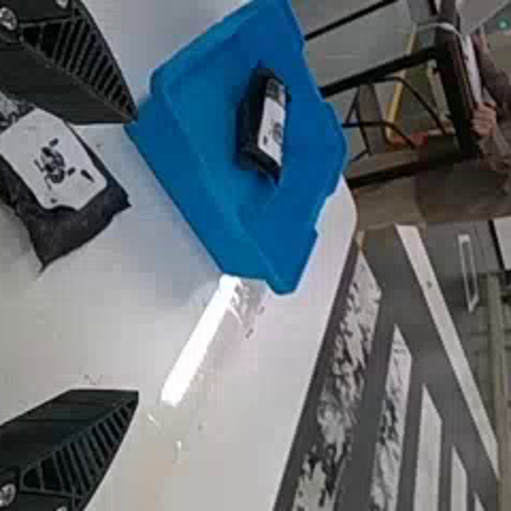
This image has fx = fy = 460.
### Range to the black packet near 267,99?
55.8 cm

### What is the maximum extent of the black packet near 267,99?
12.9 cm

